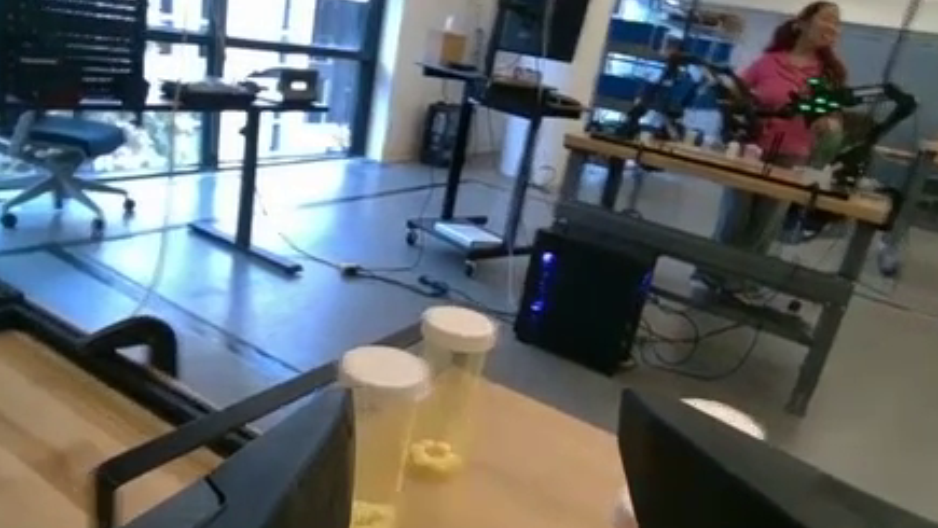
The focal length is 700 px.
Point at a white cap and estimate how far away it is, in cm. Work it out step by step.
Position in the image: (458, 328)
Opposite edges: (423, 321), (495, 339)
Size in the image = √((495 - 423)² + (339 - 321)²) = 74 px
Real size ≈ 2.6 cm
Distance from the camera = focal length × real size / size in the image = 700 × 2.6 / 74 = 24.6 cm
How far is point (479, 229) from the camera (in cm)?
373.5
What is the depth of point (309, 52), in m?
4.666
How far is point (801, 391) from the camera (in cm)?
272.4
